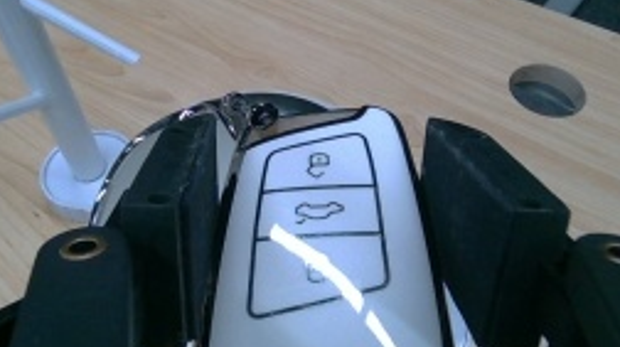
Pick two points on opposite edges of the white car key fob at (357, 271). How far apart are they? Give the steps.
Real span ≈ 3.2 cm
Edges: (217, 271), (434, 271)
Span in pixels = 434 − 217 = 217 px
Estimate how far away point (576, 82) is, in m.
0.366
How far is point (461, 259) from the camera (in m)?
0.085
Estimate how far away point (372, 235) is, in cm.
8.0
